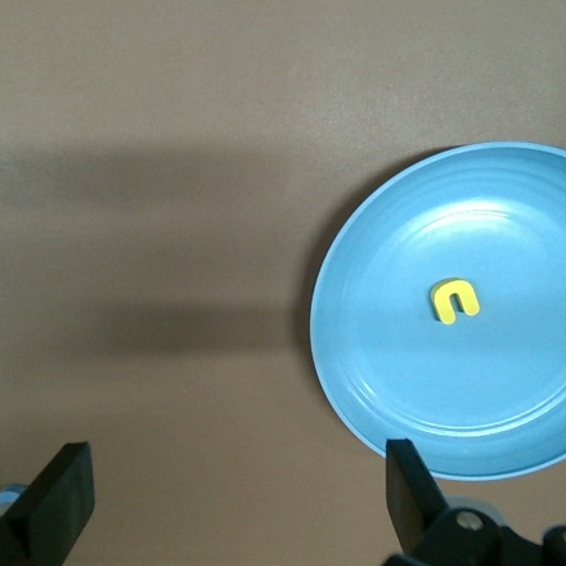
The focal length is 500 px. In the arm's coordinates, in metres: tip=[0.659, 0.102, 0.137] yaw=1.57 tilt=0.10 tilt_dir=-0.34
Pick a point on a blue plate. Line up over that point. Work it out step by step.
Blue plate: pixel (522, 234)
Where the gripper would land: (260, 316)
Error right in the image ≈ 0.151 m
Error up in the image ≈ 0.049 m
Image right, in the arm's axes = (cos(yaw), sin(yaw)) = (cos(1.57), sin(1.57)) = (0.001, 1.000)
Image up, in the arm's axes = (-sin(yaw), cos(yaw)) = (-1.000, 0.001)
Move = error right × image right + error up × image up = 0.151 × (0.001, 1.000) + 0.049 × (-1.000, 0.001) = (-0.049, 0.151) m
Target = tip + move = (0.659, 0.102) + (-0.049, 0.151) = (0.610, 0.253) m
Distance to move = √((-0.049)² + 0.151²) = 0.159 m
Lined up before the move (within 0.02 m)? 0.159 ≥ 0.02, so no
